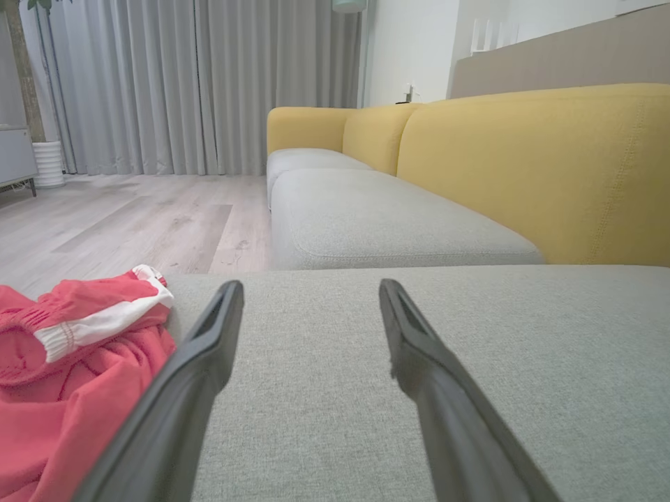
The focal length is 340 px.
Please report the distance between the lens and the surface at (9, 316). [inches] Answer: 7.3 in, roughly.
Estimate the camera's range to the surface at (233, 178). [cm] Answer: 336.8 cm.
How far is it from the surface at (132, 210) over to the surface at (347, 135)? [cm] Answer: Somewhere around 162.8 cm.
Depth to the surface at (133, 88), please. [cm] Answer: Somewhere near 315.3 cm.
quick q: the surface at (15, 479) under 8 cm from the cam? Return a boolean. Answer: false
